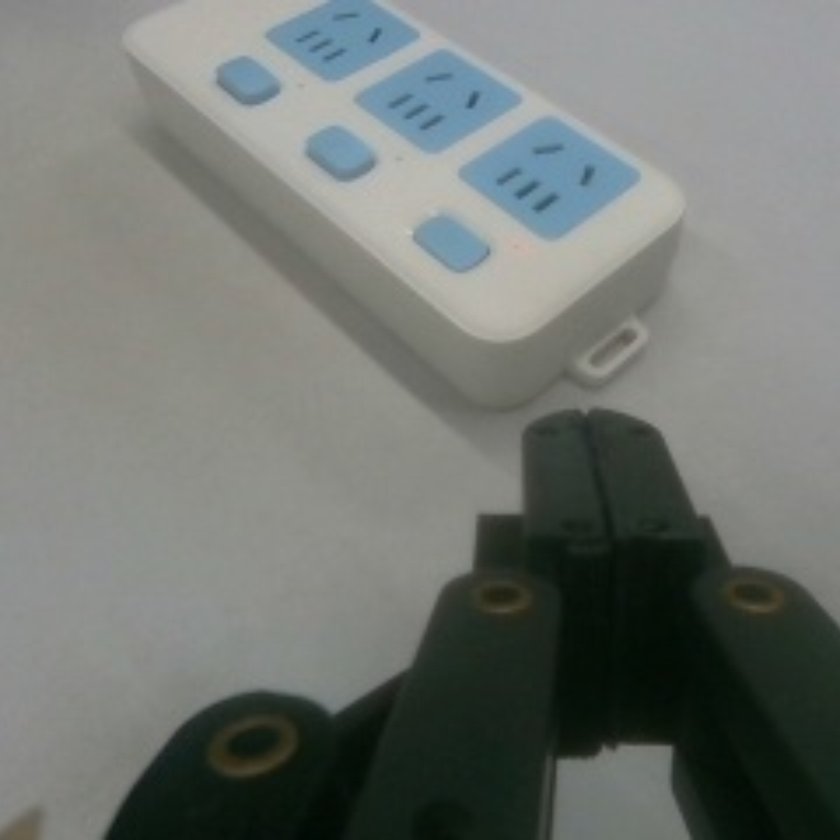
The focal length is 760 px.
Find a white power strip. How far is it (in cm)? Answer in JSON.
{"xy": [460, 201], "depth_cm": 18.4}
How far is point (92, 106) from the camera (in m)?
0.247
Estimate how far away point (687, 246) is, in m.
0.217
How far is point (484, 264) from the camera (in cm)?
17.4
